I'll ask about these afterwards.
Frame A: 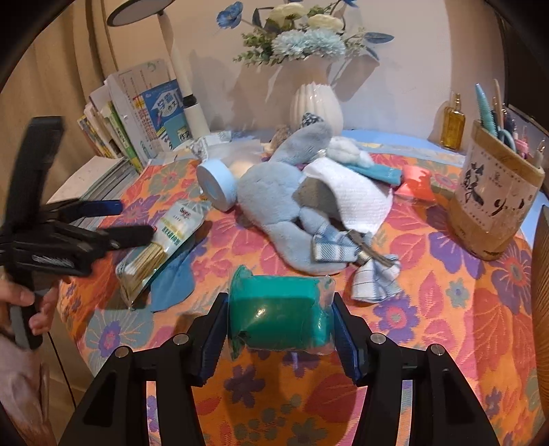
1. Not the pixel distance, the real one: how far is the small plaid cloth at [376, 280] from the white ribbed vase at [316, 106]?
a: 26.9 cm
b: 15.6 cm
a
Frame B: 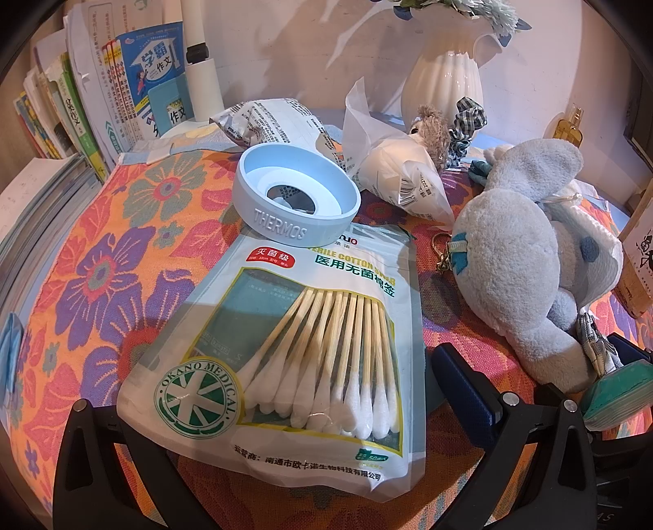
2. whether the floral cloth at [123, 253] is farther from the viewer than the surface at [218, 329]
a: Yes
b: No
a
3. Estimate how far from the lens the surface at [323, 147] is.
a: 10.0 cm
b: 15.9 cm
b
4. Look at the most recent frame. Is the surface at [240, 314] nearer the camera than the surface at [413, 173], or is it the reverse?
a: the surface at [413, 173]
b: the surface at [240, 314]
b
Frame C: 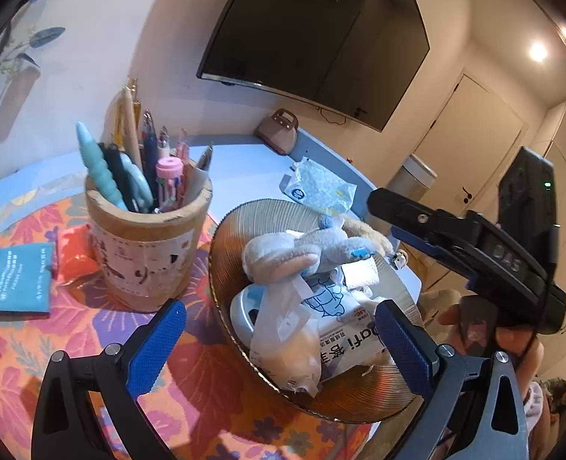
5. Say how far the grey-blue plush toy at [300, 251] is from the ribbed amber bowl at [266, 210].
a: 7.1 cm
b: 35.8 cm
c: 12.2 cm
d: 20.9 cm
c
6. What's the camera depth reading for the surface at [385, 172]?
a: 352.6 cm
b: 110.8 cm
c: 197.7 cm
c
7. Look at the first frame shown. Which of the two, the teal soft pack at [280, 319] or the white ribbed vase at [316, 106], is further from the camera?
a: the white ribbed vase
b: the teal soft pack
a
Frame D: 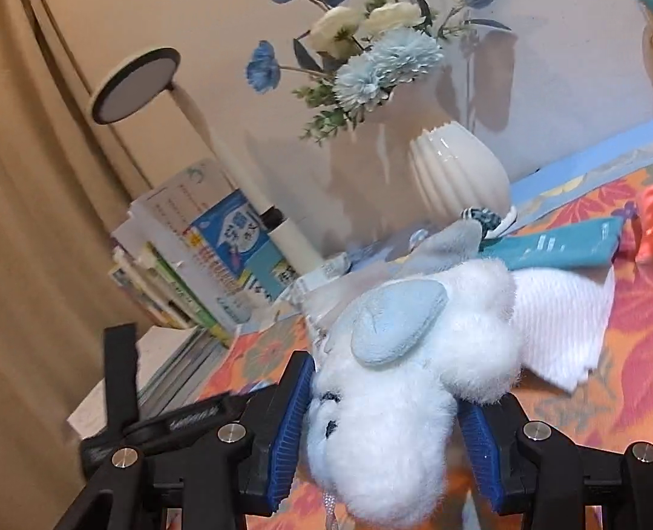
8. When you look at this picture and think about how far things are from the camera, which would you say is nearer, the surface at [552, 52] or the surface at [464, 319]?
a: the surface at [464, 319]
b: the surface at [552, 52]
a
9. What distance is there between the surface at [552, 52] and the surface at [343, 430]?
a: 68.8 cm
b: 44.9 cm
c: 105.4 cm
b
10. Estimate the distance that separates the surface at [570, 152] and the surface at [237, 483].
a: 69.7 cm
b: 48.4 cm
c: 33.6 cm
b
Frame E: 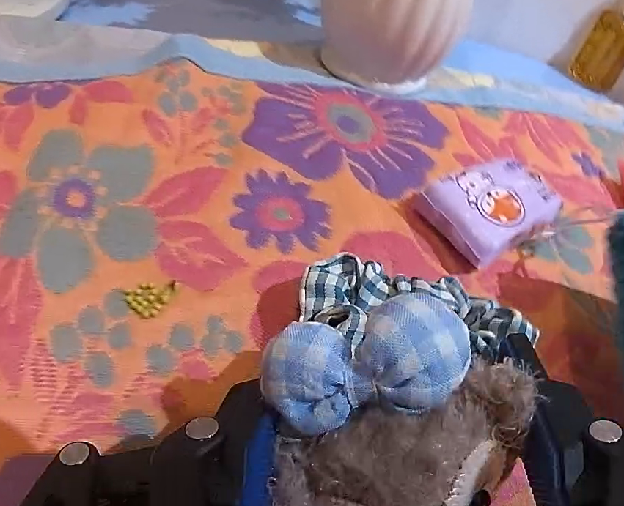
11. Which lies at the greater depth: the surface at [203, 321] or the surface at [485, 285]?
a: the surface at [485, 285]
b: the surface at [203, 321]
a
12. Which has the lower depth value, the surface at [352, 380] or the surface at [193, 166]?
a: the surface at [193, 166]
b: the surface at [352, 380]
b
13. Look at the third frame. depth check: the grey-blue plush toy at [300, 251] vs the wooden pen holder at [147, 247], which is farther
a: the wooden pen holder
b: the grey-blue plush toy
b
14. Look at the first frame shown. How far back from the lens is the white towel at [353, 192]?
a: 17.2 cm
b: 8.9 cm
a
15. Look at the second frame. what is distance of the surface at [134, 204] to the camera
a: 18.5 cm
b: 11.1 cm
a
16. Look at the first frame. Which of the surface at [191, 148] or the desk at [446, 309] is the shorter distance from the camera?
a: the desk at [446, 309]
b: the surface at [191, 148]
a
